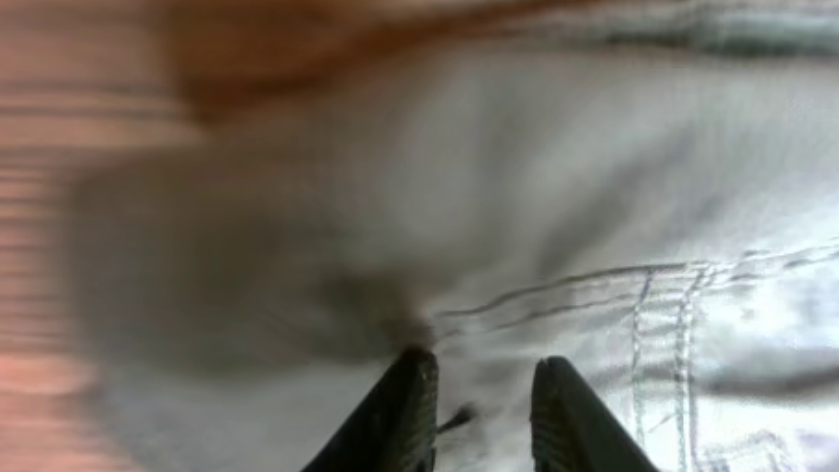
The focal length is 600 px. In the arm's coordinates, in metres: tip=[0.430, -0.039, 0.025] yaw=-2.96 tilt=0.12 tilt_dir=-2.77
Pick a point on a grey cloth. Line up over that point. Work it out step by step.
Grey cloth: at (715, 189)
Going straight down, the gripper lands at: (468, 279)
Offset right in the image ≈ 0.047 m
Offset up in the image ≈ 0.019 m
Image right, in the arm's axes = (cos(yaw), sin(yaw)) = (cos(-2.96), sin(-2.96)) = (-0.984, -0.181)
Image up, in the arm's axes = (-sin(yaw), cos(yaw)) = (0.181, -0.984)
Move = offset right × image right + offset up × image up = 0.047 × (-0.984, -0.181) + 0.019 × (0.181, -0.984) = (-0.043, -0.027) m
Target = tip + move = (0.430, -0.039) + (-0.043, -0.027) = (0.387, -0.066) m
Length of the move = √((-0.043)² + (-0.027)²) = 0.051 m
Lined up already (within 0.02 m)? 0.051 ≥ 0.02, so no
